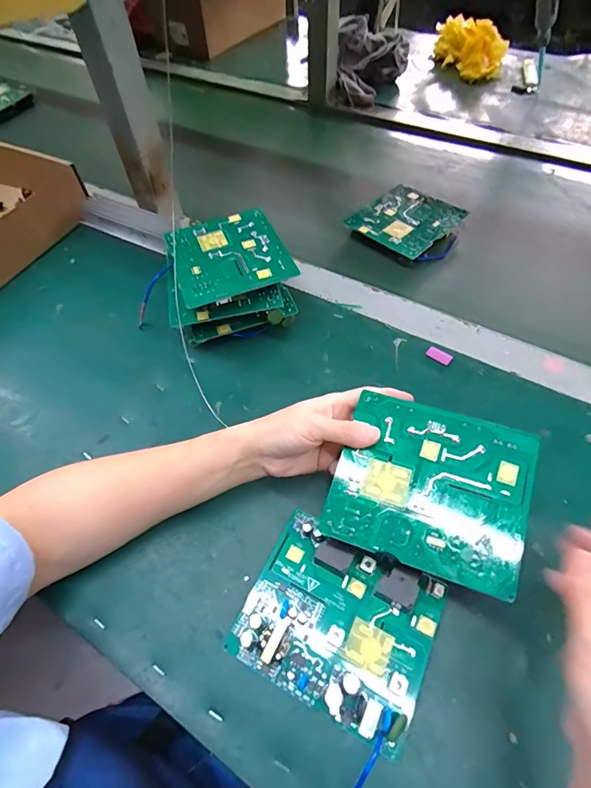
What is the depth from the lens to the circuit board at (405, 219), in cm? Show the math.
Edge pixels: (351, 214), (445, 256)
True size across the line of sight ≈ 13.8 cm
Apparent size = √((445 − 351)² + (256 − 214)²) = 103 px
Focal length ≈ 410 px
Distance = focal length × true size / apparent size = 410 × 13.8 / 103 = 54.9 cm
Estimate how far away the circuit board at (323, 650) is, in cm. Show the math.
Edge pixels: (251, 588), (424, 677)
True size across the line of sight ≈ 13.9 cm
Apparent size = √((424 − 251)² + (677 − 588)²) = 195 px
Distance = focal length × true size / apparent size = 410 × 13.9 / 195 = 29.2 cm
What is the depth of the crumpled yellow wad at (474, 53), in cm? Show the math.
Edge pixels: (432, 50), (508, 49)
True size across the line of sight ≈ 15.3 cm
Apparent size = √((508 − 432)² + (50 − 49)²) = 76 px
Distance = focal length × true size / apparent size = 410 × 15.3 / 76 = 82.5 cm
